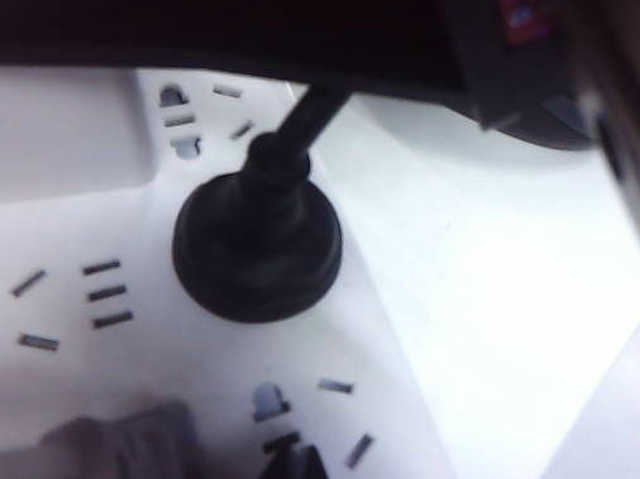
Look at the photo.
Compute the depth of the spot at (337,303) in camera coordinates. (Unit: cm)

13.9 cm.

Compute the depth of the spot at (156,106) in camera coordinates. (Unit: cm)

15.5 cm.

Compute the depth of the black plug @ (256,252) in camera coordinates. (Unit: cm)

12.4 cm.

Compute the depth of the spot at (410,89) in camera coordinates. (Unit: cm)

7.0 cm.

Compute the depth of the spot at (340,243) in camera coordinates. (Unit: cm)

13.9 cm.

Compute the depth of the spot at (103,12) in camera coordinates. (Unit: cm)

7.2 cm.

